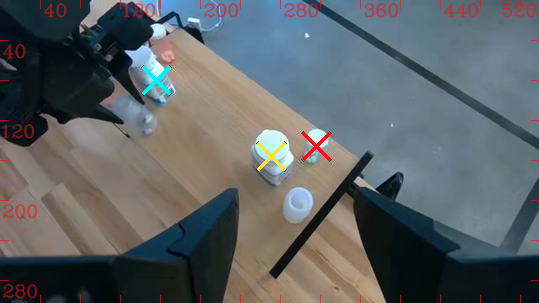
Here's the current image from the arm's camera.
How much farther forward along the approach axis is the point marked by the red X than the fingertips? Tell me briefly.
0.223 metres along the approach axis.
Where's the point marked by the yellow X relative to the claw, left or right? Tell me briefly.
That's left.
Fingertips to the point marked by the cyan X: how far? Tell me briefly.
About 0.345 metres straight-line.
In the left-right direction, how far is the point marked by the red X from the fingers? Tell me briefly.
Maybe 0.040 metres to the right.
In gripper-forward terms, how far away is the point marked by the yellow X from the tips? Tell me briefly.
0.189 metres.
